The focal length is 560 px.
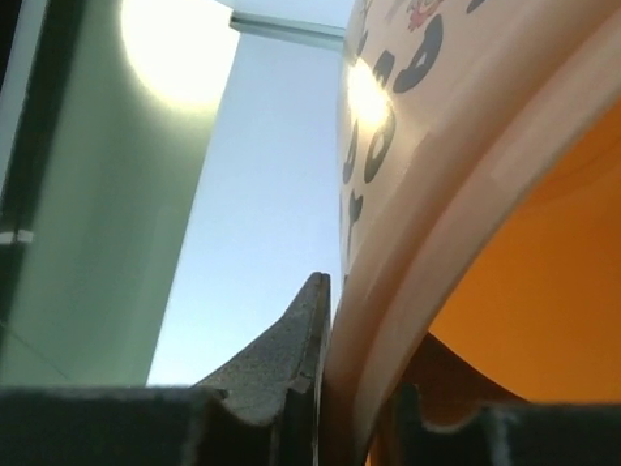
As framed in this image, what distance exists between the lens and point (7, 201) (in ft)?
6.59

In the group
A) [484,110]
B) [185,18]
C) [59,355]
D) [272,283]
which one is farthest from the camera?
[59,355]

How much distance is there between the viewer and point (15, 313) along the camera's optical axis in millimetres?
1928

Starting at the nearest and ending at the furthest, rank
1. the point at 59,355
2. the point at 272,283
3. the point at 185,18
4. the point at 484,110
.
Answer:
the point at 484,110
the point at 272,283
the point at 185,18
the point at 59,355

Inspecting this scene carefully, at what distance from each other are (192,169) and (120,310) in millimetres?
456

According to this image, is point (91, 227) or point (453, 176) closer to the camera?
point (453, 176)

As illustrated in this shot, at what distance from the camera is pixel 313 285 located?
0.13 m

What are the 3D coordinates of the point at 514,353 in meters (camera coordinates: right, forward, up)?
(0.082, 0.221, -0.048)

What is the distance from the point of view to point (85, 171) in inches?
69.91

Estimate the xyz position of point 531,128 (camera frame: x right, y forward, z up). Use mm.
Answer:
(28, 69, 13)

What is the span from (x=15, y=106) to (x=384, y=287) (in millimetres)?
2232

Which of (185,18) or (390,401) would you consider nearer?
(390,401)

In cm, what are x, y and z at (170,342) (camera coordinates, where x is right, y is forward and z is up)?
(-25.2, 105.1, -19.8)

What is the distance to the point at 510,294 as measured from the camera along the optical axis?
22.4cm

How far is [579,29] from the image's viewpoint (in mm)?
64

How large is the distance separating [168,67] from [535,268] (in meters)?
1.54

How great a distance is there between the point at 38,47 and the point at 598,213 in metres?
2.16

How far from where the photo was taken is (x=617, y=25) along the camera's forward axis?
2.41 inches

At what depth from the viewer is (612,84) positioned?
0.06 m

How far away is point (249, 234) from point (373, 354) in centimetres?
89.0

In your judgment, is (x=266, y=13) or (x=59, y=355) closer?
(x=266, y=13)

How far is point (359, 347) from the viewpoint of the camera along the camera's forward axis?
85 millimetres
